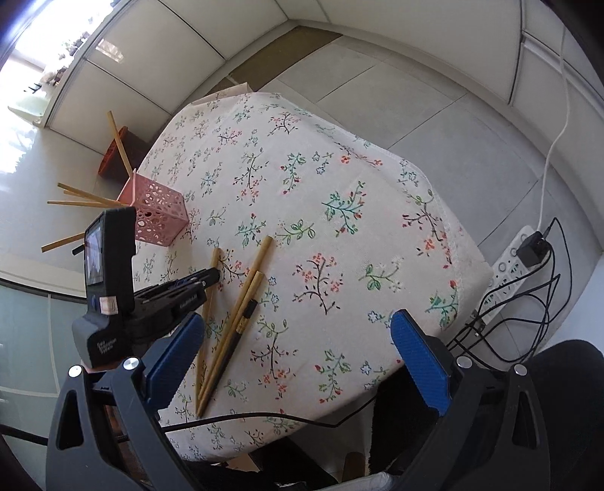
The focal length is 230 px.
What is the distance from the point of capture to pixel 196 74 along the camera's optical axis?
846 millimetres

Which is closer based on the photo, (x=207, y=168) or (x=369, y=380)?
(x=369, y=380)

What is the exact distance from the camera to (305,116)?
0.306 meters

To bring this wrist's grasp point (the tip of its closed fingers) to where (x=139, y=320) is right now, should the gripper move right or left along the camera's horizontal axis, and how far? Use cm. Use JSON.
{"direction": "left", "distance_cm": 11.3}

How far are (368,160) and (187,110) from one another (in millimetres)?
441

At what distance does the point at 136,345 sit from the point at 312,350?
153 mm

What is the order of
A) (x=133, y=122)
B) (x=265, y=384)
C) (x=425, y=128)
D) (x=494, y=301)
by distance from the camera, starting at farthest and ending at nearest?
(x=133, y=122)
(x=425, y=128)
(x=494, y=301)
(x=265, y=384)

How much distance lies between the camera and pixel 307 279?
222 mm

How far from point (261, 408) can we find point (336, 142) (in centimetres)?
31.7

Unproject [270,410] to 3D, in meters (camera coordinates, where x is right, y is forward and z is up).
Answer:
(-0.030, 0.206, -0.172)

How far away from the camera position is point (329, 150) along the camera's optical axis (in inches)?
9.45

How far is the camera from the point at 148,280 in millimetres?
360

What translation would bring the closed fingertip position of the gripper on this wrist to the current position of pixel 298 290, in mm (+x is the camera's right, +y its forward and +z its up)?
(-1, 94, -2)

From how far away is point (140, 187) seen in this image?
0.266m

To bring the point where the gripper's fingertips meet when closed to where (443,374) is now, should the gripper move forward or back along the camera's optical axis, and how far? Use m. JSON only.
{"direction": "back", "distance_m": 0.069}

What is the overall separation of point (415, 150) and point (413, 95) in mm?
201

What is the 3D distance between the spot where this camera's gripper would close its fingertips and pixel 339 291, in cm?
8.4

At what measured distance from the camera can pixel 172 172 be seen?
0.400 m

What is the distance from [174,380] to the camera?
0.074 meters

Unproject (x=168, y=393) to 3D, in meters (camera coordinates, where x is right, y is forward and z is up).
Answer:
(-0.050, 0.067, -0.056)

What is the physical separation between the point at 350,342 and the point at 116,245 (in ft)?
0.674

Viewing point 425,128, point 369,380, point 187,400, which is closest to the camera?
point 369,380

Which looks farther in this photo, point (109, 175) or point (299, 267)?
point (109, 175)

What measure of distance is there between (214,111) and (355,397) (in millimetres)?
514

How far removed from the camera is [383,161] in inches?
9.47

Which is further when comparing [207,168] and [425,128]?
[425,128]

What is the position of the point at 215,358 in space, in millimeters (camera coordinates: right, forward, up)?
(-100, 247, -130)
